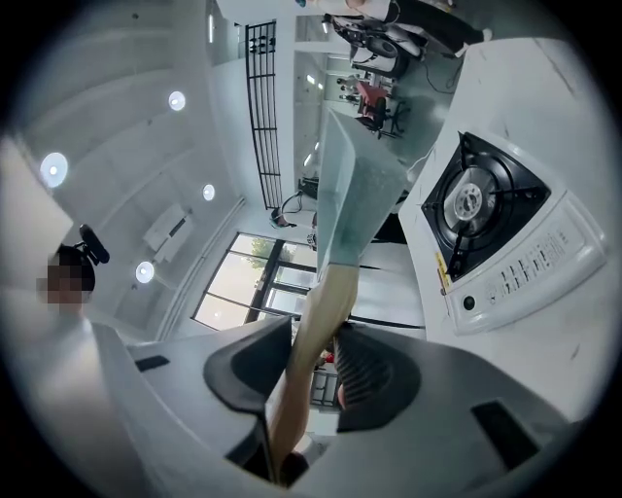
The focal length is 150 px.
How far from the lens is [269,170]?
4.79 metres

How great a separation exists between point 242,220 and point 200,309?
385.4 cm

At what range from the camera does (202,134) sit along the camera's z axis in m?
3.25

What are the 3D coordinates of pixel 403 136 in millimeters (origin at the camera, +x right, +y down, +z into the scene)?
(1592, -1884, 1948)

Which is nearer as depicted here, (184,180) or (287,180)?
(184,180)

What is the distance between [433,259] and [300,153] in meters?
5.21

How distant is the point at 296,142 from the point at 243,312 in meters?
5.43

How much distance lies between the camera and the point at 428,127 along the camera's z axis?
4.262 feet

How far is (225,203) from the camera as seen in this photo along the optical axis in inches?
215.37

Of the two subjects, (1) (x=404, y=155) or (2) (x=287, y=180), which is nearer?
(1) (x=404, y=155)

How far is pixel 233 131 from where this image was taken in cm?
367.6

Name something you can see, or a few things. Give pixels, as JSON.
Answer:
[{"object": "pan", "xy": [355, 195]}]

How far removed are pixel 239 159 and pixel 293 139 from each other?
2137 millimetres

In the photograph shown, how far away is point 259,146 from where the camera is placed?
160.49 inches

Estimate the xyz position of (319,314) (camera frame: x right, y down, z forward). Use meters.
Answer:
(0.005, 0.042, 0.085)

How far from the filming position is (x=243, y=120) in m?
3.37

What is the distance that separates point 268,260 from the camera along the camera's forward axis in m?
5.13
